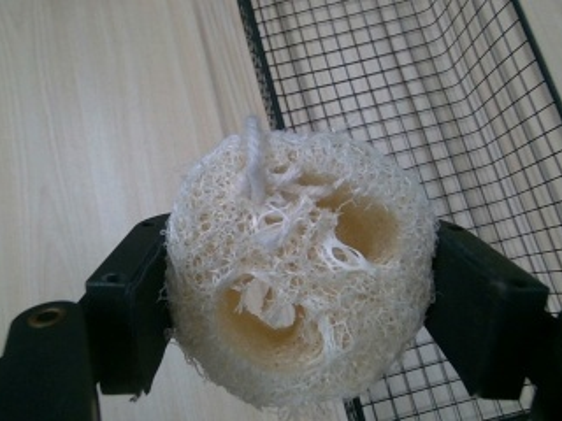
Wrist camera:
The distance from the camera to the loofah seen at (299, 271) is 8 centimetres.
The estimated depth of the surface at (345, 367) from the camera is 8 centimetres.
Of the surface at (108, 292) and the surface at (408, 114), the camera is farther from the surface at (408, 114).
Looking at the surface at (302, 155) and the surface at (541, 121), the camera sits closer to the surface at (302, 155).
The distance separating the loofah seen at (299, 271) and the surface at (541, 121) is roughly 29 centimetres.
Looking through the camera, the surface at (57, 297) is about 25 centimetres away.
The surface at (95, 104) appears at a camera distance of 28 centimetres.
